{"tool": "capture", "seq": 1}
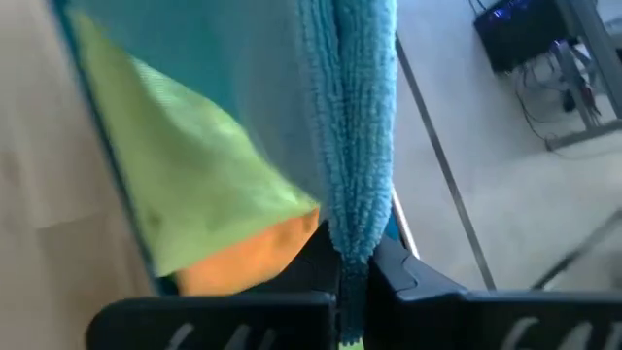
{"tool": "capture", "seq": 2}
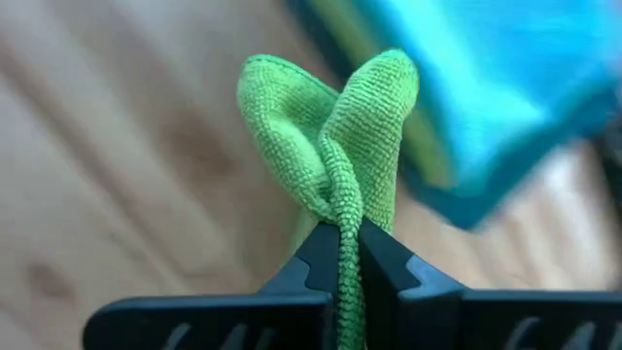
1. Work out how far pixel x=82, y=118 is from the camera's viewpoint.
20.5 cm.
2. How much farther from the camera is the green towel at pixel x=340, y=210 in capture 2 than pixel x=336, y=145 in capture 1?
2.2 cm.
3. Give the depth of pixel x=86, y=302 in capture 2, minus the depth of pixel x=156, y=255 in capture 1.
4.5 cm.
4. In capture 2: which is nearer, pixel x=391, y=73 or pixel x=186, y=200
Pixel x=391, y=73.
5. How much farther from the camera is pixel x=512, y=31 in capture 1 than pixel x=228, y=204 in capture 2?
200.2 cm.
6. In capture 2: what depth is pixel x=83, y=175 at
21.0 cm.
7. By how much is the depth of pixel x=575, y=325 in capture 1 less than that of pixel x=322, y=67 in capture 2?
21.4 cm.
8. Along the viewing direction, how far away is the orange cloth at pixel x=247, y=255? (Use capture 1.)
22.9 cm.
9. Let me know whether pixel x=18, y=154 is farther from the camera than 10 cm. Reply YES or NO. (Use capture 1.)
YES.
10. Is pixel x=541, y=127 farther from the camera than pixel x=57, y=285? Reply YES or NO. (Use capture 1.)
YES.
